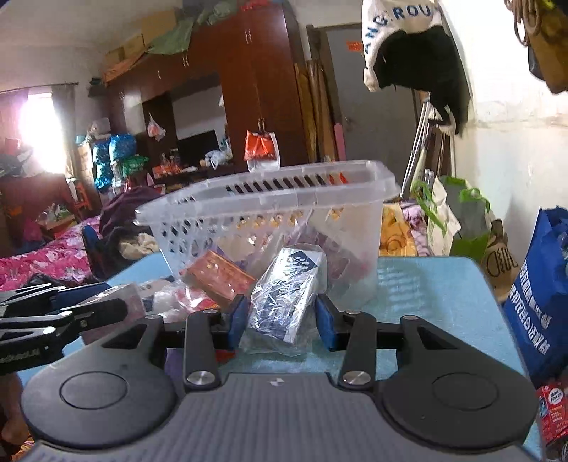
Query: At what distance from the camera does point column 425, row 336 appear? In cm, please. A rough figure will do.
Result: Its depth is about 8 cm.
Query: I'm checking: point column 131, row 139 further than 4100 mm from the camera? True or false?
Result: False
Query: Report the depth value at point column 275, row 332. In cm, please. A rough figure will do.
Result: It's 12 cm away.
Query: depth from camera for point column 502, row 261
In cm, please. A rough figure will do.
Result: About 65 cm.
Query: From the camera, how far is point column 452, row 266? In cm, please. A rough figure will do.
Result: It's roughly 29 cm from the lens.
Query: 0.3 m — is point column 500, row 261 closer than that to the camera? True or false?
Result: False
